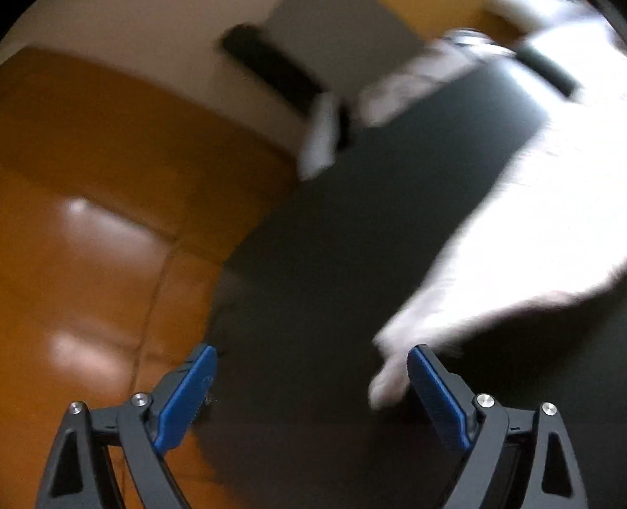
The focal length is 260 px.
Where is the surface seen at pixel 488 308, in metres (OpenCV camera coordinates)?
(0.108, 0.032, 0.129)

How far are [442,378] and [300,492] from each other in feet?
0.719

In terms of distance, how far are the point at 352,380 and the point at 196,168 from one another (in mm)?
1047

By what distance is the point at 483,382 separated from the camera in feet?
0.376

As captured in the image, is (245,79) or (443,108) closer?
(443,108)

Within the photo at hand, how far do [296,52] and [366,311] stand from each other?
89.7 centimetres

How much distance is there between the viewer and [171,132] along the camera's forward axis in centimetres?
93.6

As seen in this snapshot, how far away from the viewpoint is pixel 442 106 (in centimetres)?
24.3

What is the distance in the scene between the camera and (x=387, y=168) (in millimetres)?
284

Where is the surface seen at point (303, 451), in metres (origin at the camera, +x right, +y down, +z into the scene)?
(-0.010, 0.194, 0.200)

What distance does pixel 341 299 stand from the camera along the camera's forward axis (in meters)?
0.258

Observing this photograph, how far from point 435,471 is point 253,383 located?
285mm

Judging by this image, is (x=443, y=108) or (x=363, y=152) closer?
(x=443, y=108)

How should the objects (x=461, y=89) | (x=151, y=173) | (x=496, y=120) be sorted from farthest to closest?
(x=151, y=173) > (x=461, y=89) > (x=496, y=120)

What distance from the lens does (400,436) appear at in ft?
0.458

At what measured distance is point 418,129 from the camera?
0.266 m

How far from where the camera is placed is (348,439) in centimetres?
17.1

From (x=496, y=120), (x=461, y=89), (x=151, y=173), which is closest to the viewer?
(x=496, y=120)

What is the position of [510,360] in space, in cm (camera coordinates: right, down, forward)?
(11.5, 5.9, 10.7)

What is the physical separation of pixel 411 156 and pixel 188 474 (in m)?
0.927

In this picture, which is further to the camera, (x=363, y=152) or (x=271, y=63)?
(x=271, y=63)

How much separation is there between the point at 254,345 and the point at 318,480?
24.0cm

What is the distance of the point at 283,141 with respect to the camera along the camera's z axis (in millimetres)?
1261
